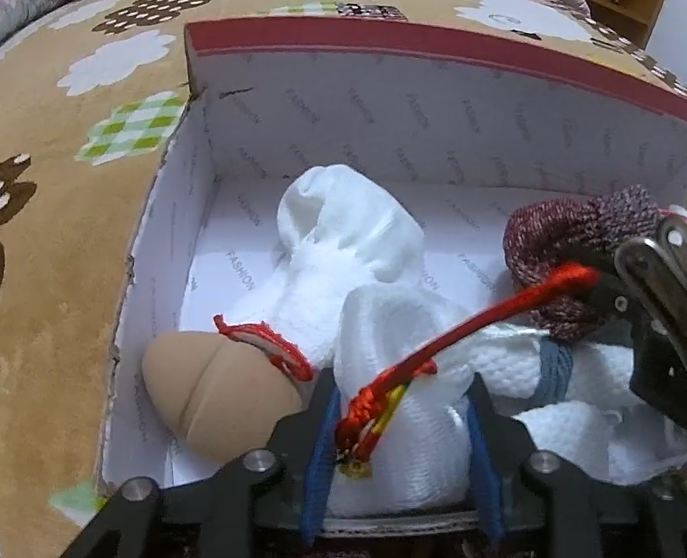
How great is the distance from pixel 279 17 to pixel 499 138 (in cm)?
12.1

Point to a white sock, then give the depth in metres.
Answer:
(348, 235), 0.148 metres

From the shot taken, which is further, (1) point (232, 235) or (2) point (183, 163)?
(1) point (232, 235)

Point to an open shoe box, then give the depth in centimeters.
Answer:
(415, 46), 14.7 centimeters

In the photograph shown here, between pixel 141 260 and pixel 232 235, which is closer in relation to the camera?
pixel 141 260

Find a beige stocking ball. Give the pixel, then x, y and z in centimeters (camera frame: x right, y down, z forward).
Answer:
(213, 396), at (-3.8, 3.4, 11.2)

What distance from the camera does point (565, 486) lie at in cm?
6.4

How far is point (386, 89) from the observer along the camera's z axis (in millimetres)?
166

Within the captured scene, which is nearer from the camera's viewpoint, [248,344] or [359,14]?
[248,344]

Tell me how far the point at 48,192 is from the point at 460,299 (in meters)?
0.270

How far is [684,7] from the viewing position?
1.063 meters

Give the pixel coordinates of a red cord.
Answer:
(482, 316)

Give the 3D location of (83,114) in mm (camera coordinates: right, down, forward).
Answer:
(-256, -154, 318)

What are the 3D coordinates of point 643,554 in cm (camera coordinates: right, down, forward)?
(5.2, 5.1, 4.7)

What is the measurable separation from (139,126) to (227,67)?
187mm

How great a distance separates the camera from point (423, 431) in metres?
0.093

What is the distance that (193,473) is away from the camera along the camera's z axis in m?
0.130

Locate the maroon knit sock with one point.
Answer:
[577, 235]

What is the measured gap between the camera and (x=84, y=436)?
13.7 centimetres

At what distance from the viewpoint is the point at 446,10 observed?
1.742 ft

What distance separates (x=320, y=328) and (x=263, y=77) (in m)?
0.110

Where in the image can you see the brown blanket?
(11, 167)

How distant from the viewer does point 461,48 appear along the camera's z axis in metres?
0.146
